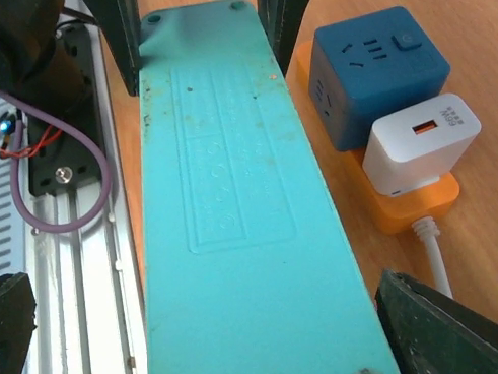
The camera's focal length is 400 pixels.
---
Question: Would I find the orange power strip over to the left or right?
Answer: right

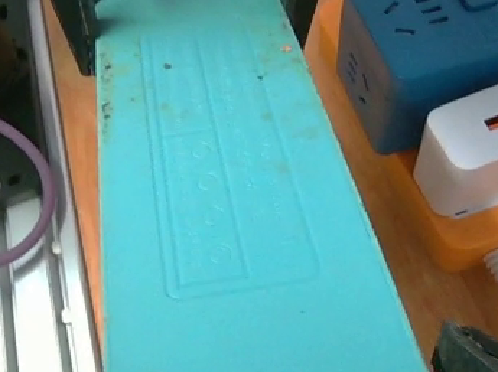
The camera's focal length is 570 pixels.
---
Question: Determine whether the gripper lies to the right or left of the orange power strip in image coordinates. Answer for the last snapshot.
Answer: left

